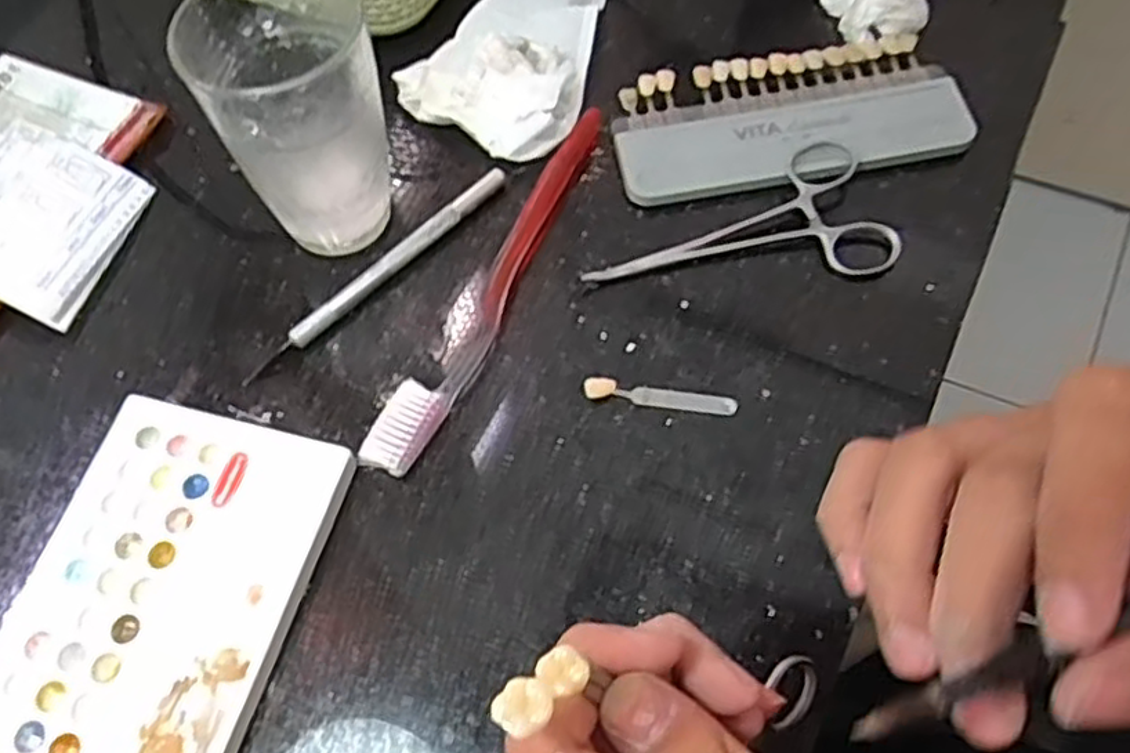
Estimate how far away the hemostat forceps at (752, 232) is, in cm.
35.5
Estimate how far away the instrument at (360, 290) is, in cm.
35.7
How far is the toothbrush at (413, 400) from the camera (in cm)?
34.6
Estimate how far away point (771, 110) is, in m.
0.367
